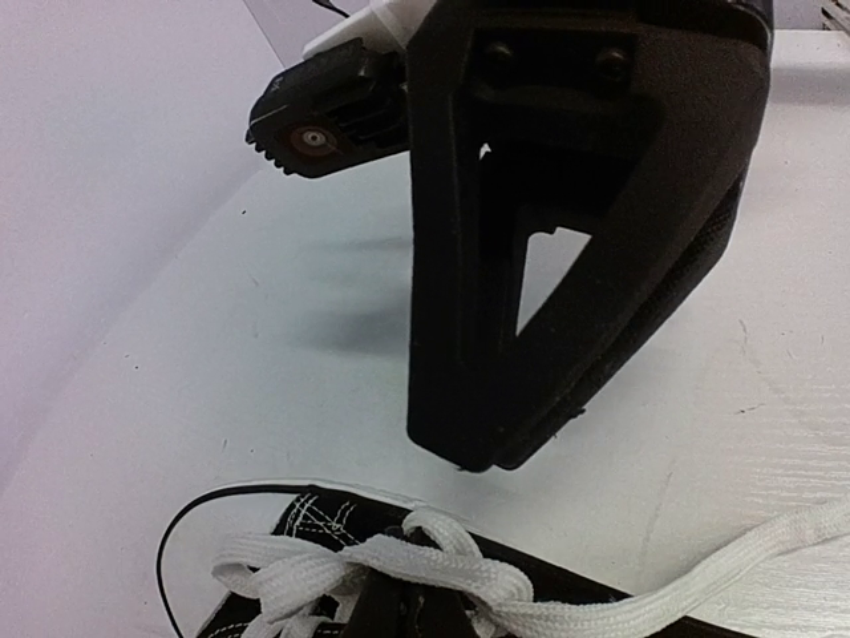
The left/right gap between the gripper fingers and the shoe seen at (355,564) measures 1.3 centimetres left.
